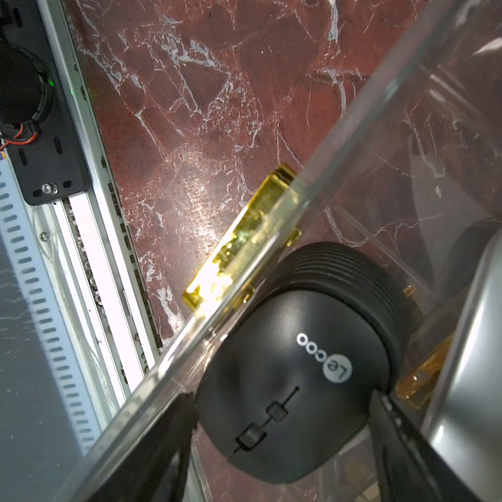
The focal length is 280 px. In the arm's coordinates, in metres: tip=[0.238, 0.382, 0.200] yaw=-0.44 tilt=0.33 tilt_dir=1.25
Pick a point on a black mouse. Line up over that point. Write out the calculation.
Black mouse: pixel (316, 346)
Spot straight below the gripper: (281, 405)
Error right in the image ≈ 0.011 m
Error up in the image ≈ 0.022 m
Image right, in the arm's axes = (cos(yaw), sin(yaw)) = (cos(-0.44), sin(-0.44)) = (0.905, -0.426)
Image up, in the arm's axes = (-sin(yaw), cos(yaw)) = (0.426, 0.905)
Move = error right × image right + error up × image up = 0.011 × (0.905, -0.426) + 0.022 × (0.426, 0.905) = (0.019, 0.015) m
New position = tip + move = (0.238, 0.382) + (0.019, 0.015) = (0.257, 0.397) m
Length of the move = √(0.019² + 0.015²) = 0.024 m
Already lined up (within 0.02 m)? 0.024 ≥ 0.02, so no
